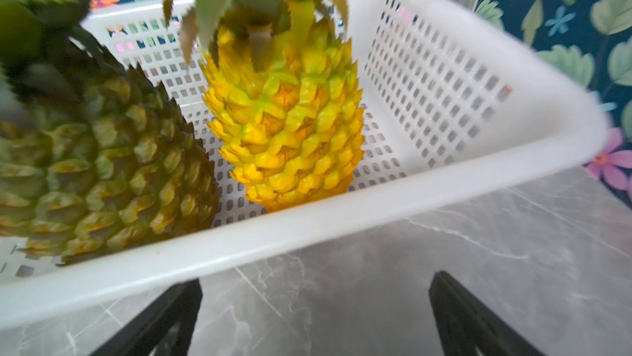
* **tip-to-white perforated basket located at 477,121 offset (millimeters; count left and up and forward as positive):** -111, 35, 86
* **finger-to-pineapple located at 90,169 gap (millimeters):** 99
